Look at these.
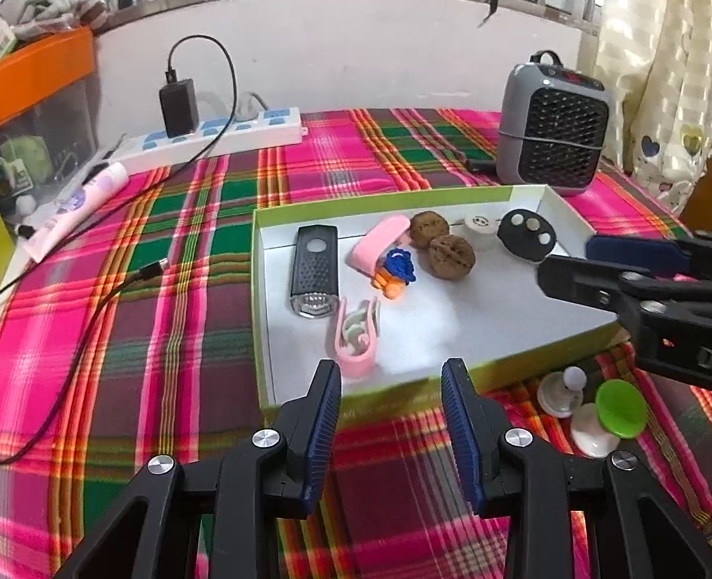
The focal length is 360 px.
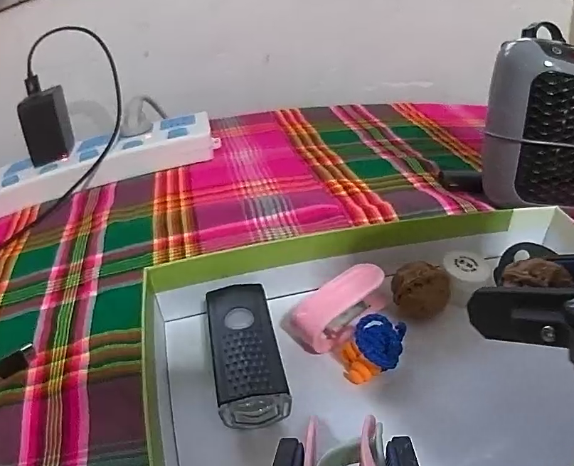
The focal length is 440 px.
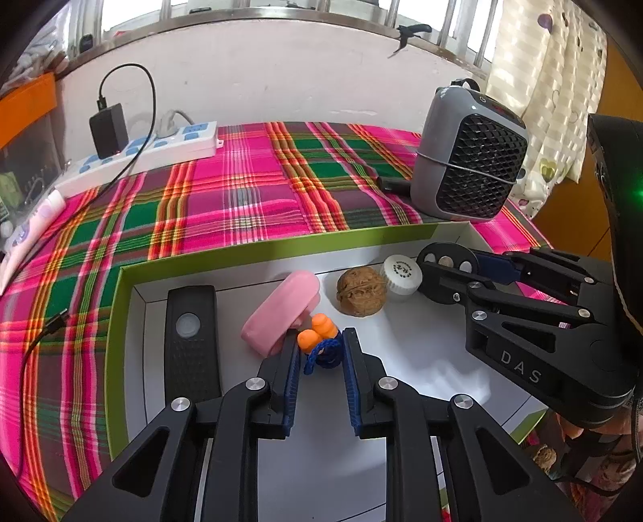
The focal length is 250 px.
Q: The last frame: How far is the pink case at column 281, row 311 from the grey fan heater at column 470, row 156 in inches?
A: 7.5
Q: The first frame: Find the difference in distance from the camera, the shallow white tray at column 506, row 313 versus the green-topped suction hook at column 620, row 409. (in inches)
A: 3.2
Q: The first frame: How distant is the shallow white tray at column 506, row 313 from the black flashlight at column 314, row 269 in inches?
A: 4.8
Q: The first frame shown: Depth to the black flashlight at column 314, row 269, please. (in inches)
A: 8.1
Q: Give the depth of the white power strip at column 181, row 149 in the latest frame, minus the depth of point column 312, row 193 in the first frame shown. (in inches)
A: -3.3
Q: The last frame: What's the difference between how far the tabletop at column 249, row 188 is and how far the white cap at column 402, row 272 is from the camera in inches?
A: 2.7
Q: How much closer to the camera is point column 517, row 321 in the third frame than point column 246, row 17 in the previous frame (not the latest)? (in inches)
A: 16.0
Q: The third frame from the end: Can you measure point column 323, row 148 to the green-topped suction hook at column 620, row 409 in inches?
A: 14.7
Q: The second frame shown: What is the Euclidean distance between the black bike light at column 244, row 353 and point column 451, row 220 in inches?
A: 5.2
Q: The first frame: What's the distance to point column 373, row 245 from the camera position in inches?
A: 8.8
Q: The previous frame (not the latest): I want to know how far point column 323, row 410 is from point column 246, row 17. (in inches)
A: 18.4
